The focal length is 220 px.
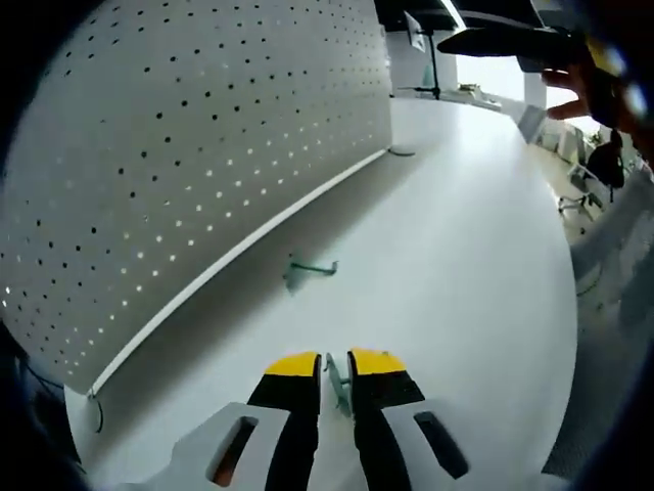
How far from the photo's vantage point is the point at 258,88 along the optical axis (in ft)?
0.564

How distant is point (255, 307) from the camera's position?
182 millimetres

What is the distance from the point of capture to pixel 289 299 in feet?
0.603

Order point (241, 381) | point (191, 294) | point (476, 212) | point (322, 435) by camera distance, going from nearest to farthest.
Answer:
point (322, 435) < point (241, 381) < point (191, 294) < point (476, 212)

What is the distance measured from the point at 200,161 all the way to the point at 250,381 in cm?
19.5

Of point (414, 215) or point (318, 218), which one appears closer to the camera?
point (414, 215)

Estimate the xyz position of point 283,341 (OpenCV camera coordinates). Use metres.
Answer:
(-0.037, 0.070, 0.156)

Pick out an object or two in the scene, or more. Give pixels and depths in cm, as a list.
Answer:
- white table (459, 256): 18.6 cm

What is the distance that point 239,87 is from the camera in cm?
15.7

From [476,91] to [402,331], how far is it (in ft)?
12.595

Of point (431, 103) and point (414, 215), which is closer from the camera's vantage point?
point (414, 215)

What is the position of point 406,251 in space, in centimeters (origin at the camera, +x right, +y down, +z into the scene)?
(7.4, 0.1, 20.3)

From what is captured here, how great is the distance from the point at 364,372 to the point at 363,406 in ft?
0.065

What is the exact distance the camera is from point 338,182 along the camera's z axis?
12.86 inches

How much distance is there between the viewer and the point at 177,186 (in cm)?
15.8

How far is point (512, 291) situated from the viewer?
144mm

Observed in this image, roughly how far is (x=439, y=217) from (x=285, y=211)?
19.2cm

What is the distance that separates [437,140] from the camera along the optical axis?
442 mm
